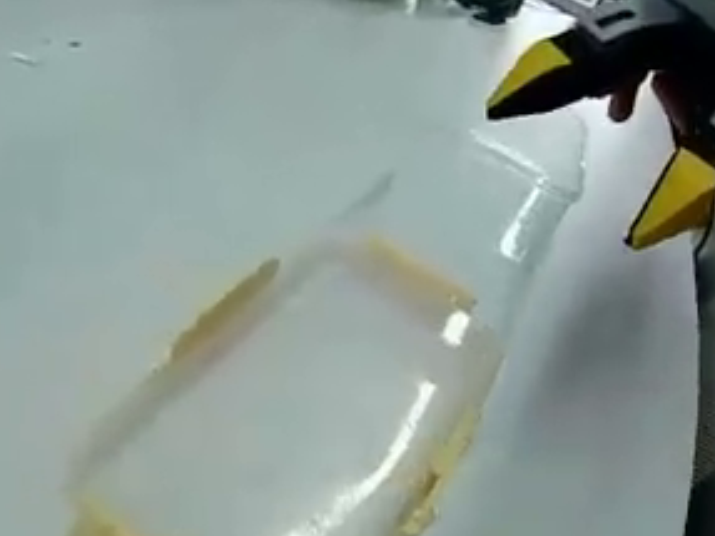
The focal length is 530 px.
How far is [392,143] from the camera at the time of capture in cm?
39.2

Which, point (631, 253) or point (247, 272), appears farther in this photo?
point (631, 253)

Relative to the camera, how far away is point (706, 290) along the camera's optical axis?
423 mm

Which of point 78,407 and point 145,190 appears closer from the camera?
point 78,407

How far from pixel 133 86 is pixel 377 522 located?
0.37 metres

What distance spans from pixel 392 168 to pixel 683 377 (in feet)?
0.79

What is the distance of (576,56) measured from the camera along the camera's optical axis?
222mm

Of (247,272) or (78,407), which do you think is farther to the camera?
(247,272)

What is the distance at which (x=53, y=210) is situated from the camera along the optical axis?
252 mm

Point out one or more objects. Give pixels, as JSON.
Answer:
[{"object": "clear plastic food container", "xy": [285, 427]}]

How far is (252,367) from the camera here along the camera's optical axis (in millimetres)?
209

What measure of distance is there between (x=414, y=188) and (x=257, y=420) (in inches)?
8.22

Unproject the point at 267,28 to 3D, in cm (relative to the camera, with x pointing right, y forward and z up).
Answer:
(-9.1, 56.1, 27.9)

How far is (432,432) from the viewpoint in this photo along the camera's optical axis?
20.7cm

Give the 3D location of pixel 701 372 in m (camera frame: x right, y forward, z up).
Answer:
(0.247, 0.310, -0.059)

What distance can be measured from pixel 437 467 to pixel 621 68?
20.7cm

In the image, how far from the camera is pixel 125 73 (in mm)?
402

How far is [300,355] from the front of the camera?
0.719 ft
